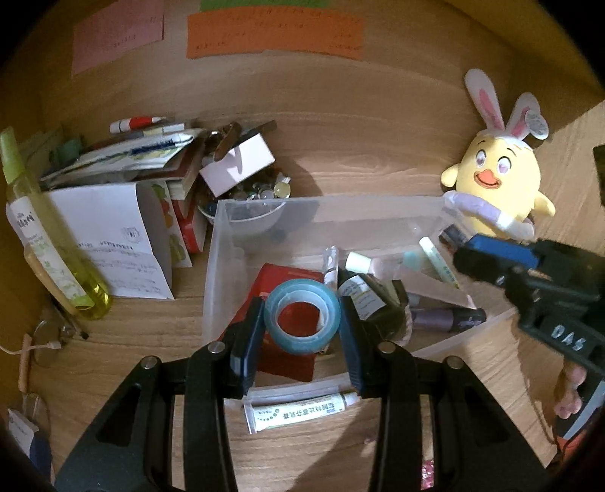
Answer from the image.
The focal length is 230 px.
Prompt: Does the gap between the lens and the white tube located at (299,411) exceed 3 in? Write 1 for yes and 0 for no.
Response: 1

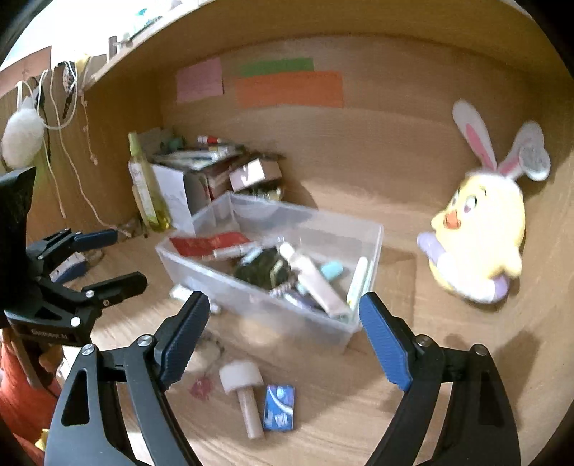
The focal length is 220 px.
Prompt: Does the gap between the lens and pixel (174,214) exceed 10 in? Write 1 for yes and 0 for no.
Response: 1

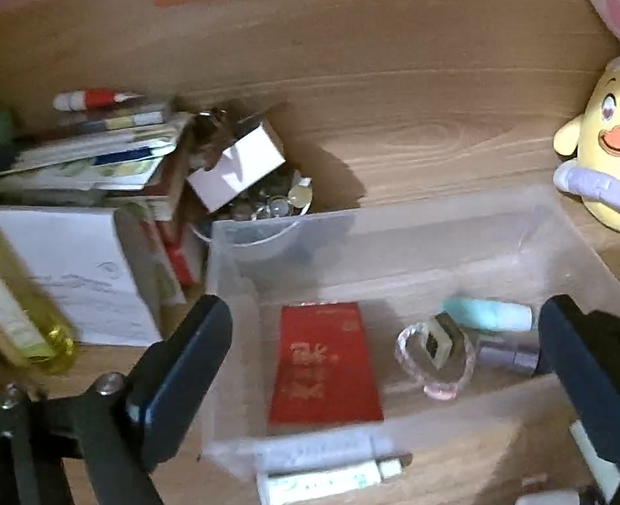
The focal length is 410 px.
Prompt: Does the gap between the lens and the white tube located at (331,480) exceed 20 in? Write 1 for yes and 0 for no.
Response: 0

